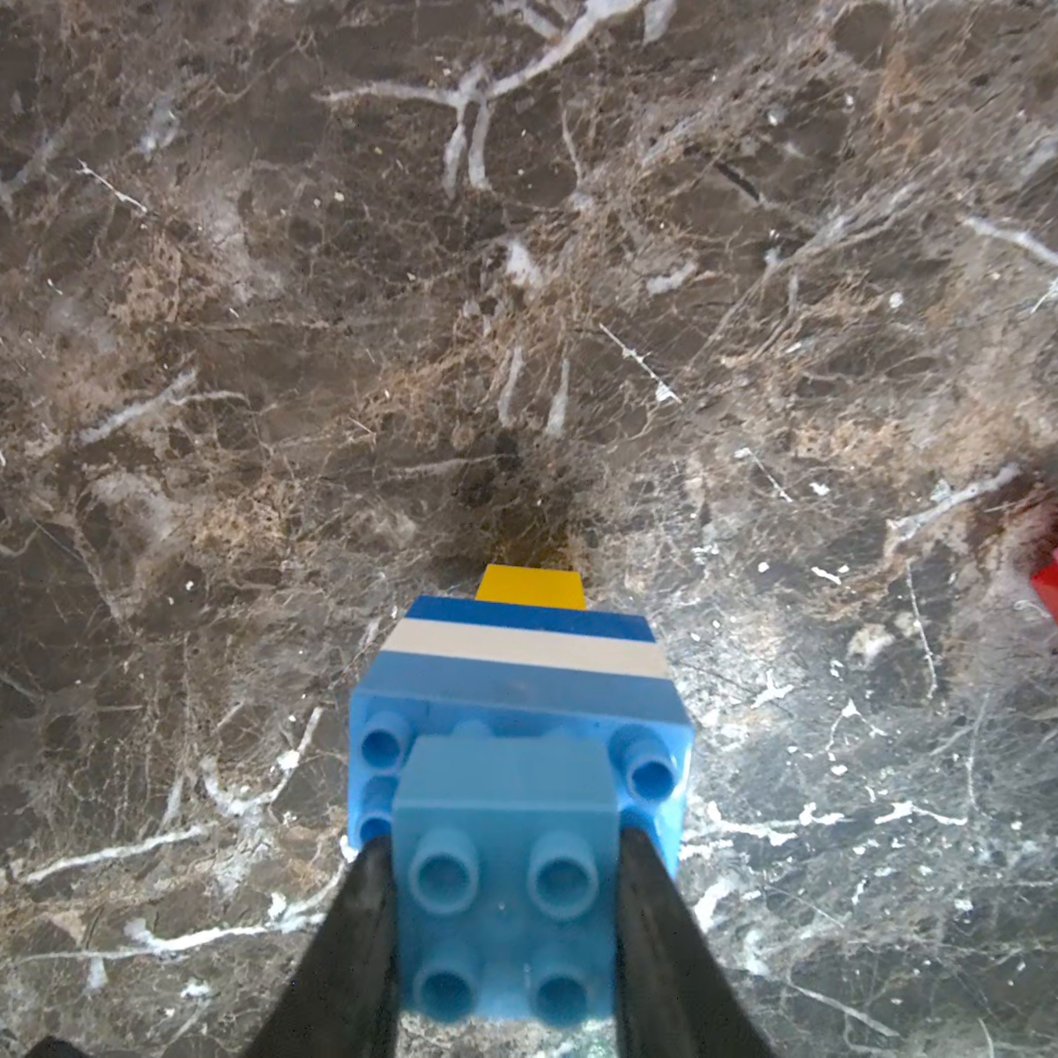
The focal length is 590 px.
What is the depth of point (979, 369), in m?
0.184
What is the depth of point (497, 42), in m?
0.177
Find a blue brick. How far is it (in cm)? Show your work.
Location: (502, 806)
Edge pixels: (396, 881), (615, 881)
Span in the image = 615 - 396 = 219 px
Actual span ≈ 3.1 cm
Depth = focal length × actual span / span in the image = 590 × 3.1 / 219 = 8.4 cm
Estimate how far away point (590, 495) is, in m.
0.198
